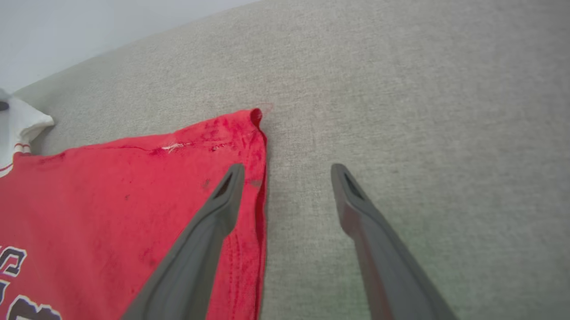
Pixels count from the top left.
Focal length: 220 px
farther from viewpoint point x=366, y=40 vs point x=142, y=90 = point x=142, y=90
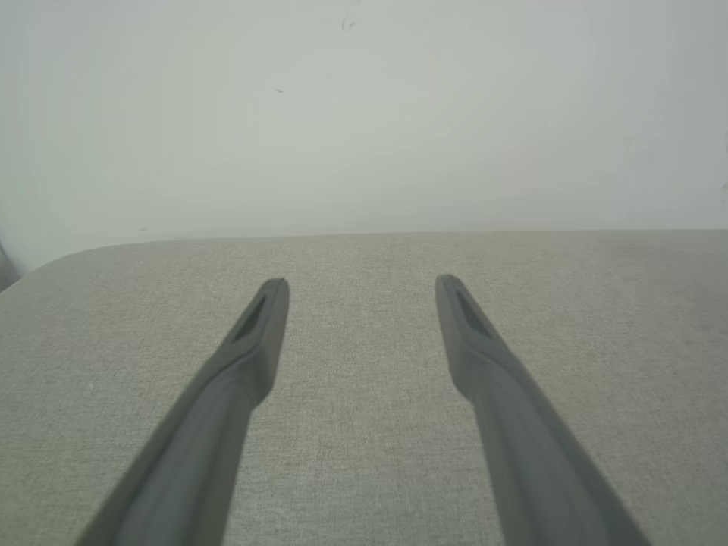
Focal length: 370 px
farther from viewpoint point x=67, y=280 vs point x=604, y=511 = point x=67, y=280
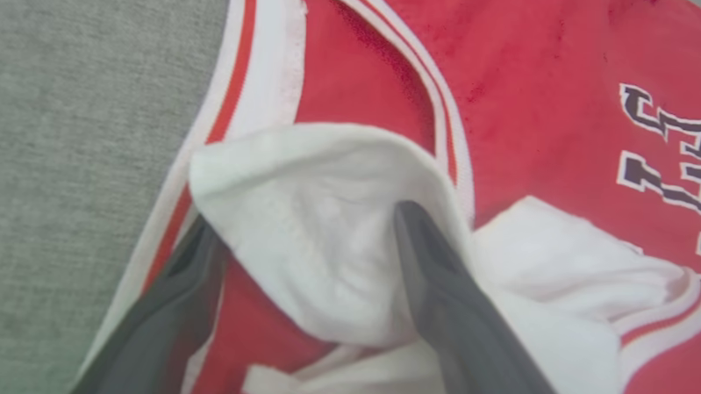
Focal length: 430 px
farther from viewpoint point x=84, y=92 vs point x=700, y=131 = point x=700, y=131
